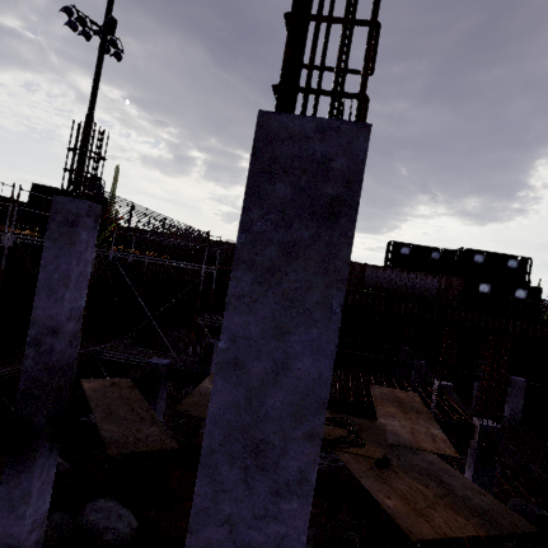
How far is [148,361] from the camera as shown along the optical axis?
12826 mm

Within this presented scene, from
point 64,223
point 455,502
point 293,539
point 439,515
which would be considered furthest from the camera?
point 64,223

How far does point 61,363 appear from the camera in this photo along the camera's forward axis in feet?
26.4

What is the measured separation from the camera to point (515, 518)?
6420 millimetres

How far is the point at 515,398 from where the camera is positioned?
20.0 metres

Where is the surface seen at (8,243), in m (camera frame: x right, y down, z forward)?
(-7.27, -0.85, 11.83)

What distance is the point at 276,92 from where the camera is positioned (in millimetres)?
2230

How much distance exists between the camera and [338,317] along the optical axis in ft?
6.73

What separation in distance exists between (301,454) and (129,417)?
740cm

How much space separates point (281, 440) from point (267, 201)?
1.23 meters

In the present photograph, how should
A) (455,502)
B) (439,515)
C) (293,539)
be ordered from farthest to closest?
(455,502) → (439,515) → (293,539)

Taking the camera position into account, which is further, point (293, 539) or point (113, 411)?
point (113, 411)

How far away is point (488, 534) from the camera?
586 centimetres

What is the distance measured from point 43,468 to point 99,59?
1739 cm

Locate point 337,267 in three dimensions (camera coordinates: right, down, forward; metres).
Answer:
(0.33, -0.03, 2.06)

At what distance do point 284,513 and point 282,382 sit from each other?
0.65m

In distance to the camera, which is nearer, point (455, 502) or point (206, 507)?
point (206, 507)

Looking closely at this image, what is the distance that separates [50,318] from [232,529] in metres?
6.97

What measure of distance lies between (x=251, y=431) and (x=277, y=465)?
22cm

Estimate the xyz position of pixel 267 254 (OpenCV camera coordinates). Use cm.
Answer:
(-3, -10, 213)

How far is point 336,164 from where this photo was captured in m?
2.08

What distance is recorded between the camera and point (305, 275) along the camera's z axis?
82.2 inches

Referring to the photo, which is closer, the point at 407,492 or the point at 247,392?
the point at 247,392
